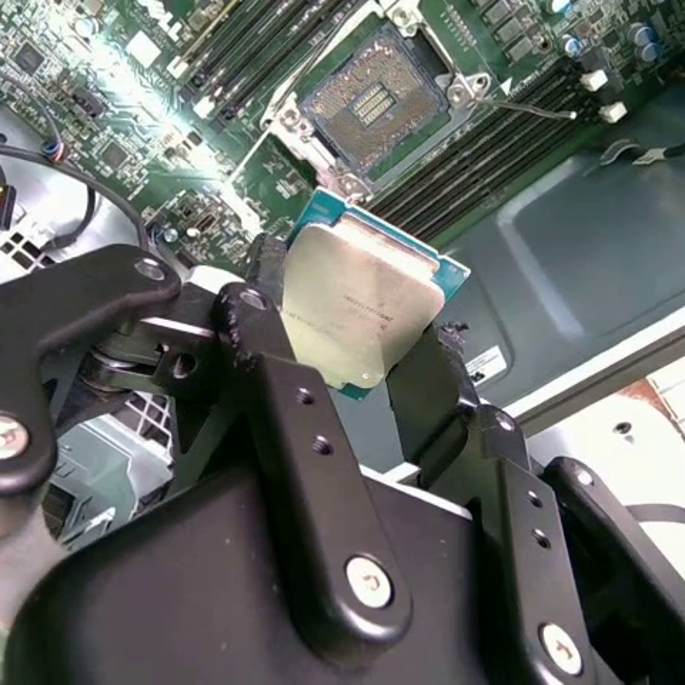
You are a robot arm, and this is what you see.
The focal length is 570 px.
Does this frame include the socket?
yep

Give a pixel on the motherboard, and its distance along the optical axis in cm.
[141, 84], 28.5 cm

